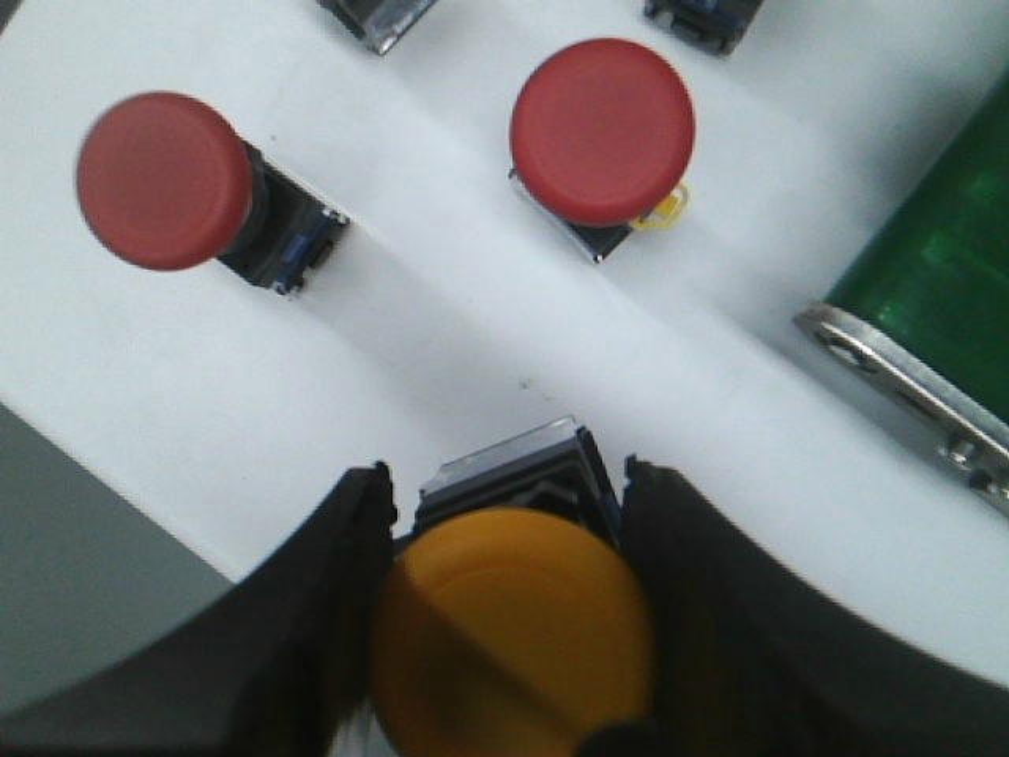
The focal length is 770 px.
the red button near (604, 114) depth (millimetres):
161
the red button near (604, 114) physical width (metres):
0.038
